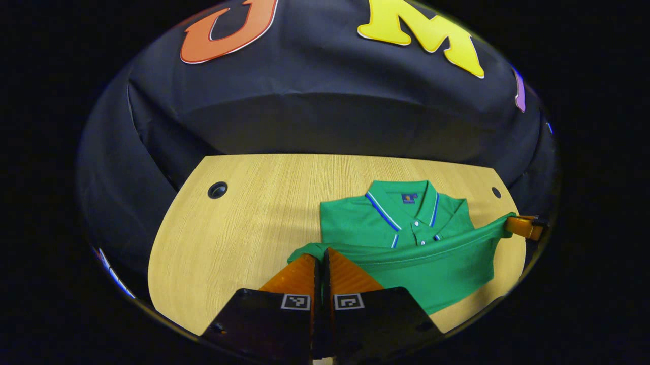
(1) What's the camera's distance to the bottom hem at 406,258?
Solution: I'd say 8.0 inches.
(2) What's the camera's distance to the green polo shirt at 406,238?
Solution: I'd say 9.5 inches.
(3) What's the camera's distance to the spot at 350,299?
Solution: I'd say 2.5 inches.
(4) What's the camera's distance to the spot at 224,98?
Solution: I'd say 10.3 inches.
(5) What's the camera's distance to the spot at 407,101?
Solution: I'd say 10.5 inches.
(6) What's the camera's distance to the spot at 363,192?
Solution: I'd say 12.5 inches.
